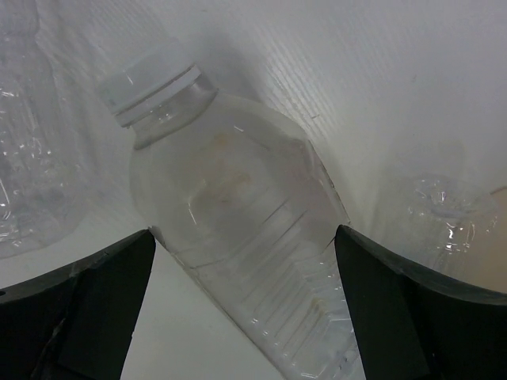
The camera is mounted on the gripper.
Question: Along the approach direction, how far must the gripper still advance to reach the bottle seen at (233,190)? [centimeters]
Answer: about 3.8 cm

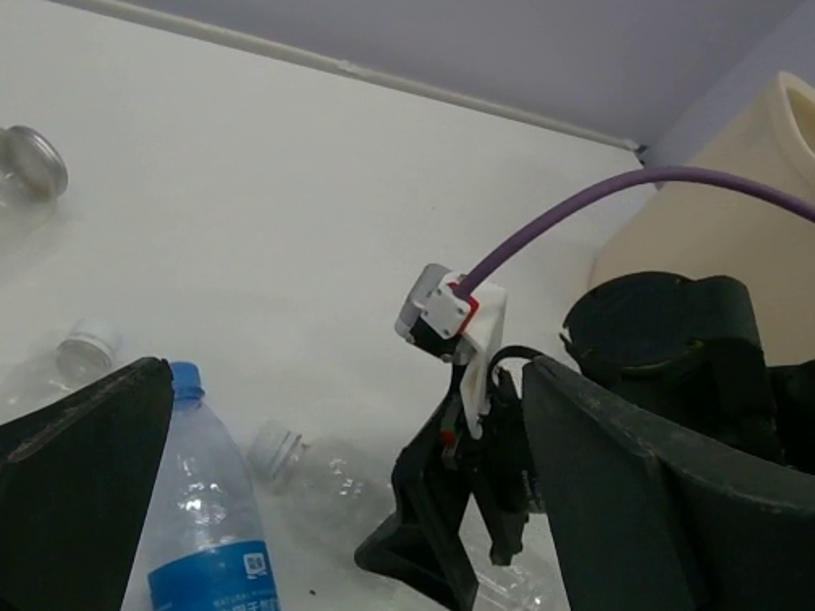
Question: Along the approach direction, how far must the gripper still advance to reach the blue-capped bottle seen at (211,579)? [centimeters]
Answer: about 0.6 cm

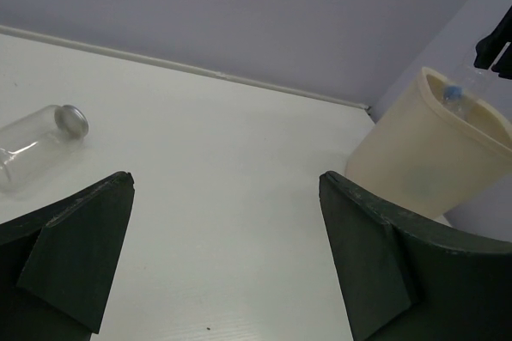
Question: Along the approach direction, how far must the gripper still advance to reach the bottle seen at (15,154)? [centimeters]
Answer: about 16.2 cm

